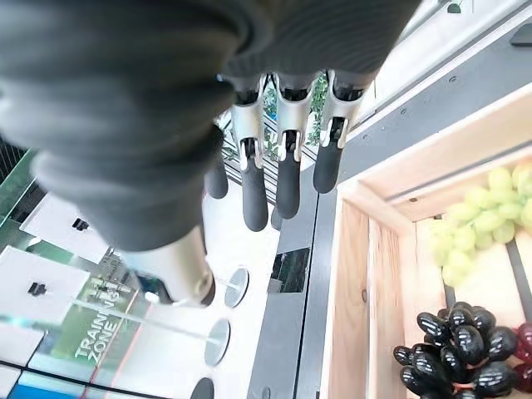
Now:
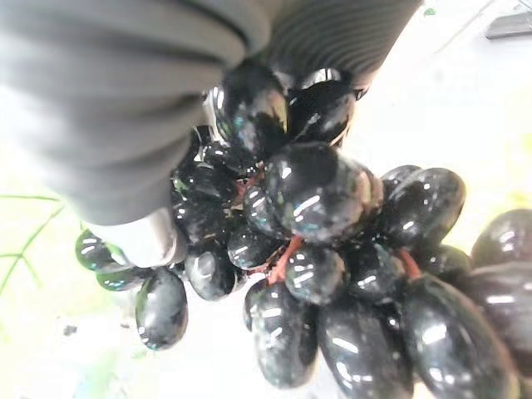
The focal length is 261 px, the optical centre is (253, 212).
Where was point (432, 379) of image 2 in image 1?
out of view
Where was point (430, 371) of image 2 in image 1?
out of view
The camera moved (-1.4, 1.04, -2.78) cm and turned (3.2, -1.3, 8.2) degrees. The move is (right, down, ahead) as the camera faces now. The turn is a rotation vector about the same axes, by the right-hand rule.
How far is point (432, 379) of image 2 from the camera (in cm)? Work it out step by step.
Match in image 1: out of view, so can't triangulate
Depth by eye ≈ 5.3 cm
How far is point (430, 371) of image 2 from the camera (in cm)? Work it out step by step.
Match in image 1: out of view, so can't triangulate
Depth by eye ≈ 5.3 cm
